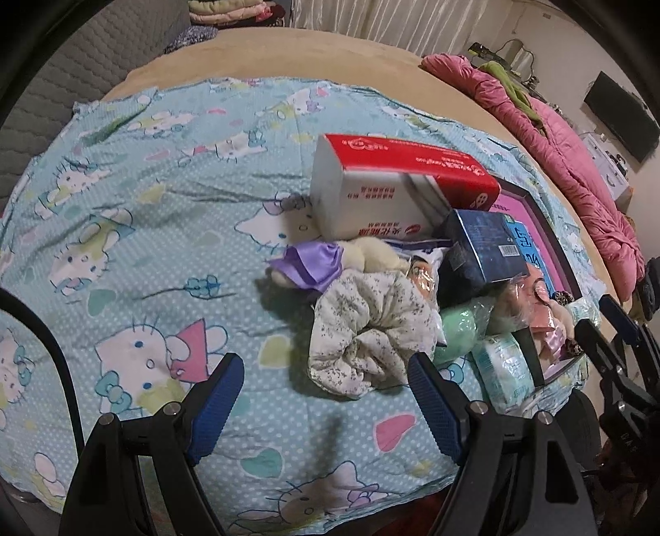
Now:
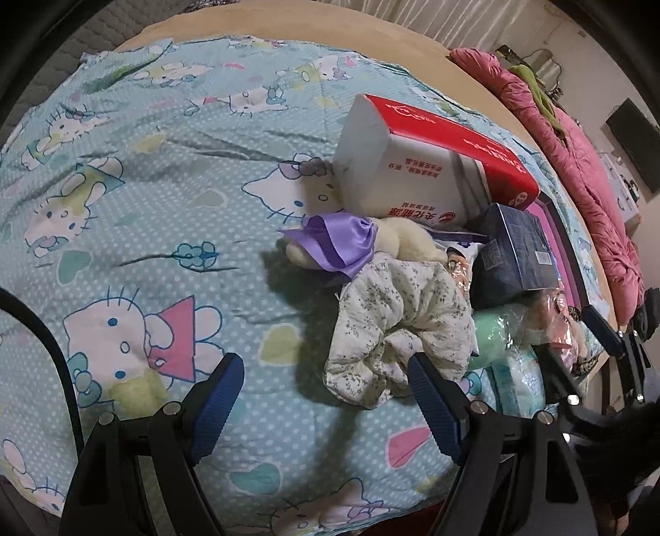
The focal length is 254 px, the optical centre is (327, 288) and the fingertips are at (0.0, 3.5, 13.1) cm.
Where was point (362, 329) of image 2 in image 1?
[336, 331]
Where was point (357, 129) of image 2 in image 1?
[321, 167]
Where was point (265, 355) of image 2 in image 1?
[263, 360]
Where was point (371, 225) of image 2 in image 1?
[337, 248]
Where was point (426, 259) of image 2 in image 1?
[388, 269]
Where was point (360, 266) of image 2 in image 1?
[329, 282]
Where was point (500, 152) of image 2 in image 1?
[456, 160]
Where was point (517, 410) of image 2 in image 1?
[502, 394]
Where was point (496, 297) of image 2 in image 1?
[465, 293]
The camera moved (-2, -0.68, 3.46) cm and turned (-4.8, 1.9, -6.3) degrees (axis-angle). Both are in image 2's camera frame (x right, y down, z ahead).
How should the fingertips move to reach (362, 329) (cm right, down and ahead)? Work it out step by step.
Same point in image 1: (336, 331)
Lens distortion: small
With the camera's turn undone = (336, 331) rotated by (4.8, -1.9, 6.3) degrees = (324, 310)
Shift in x = 324 - 362 = -38 px
Pixels from centre = 324 - 327 = -3 px
Depth = (focal length × move right - pixels from centre × move ahead) / shift = (254 × (-2) - (-3) × 3.46) / (-38) = (-508 - (-10.38)) / (-38) = -497.62 / (-38) = 13.1 cm
Right of the camera = (x - centre x) × depth / focal length = (362 - 327) × 13.1 / 254 = 1.8 cm
Down from the camera = (y - centre y) × depth / focal length = (329 - 288) × 13.1 / 254 = 2.1 cm
Offset = (right, down, depth) - fingertips = (1.8, 2.1, 13.1) - (0.0, 3.5, 13.1) = (1.8, -1.4, 0.0) cm
If I closed now, would that point be between the fingertips? maybe
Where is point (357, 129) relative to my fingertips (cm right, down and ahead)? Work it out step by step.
Same point in image 1: (321, 167)
Lens distortion: too large to triangulate
Depth by eye ≈ 15.7 cm
Right of the camera ≈ 2.1 cm
Down from the camera ≈ -11.5 cm
Offset = (right, down, depth) - fingertips = (2.1, -11.5, 15.7) - (0.0, 3.5, 13.1) = (2.1, -15.0, 2.6) cm
If I closed now, would that point be between the fingertips? no
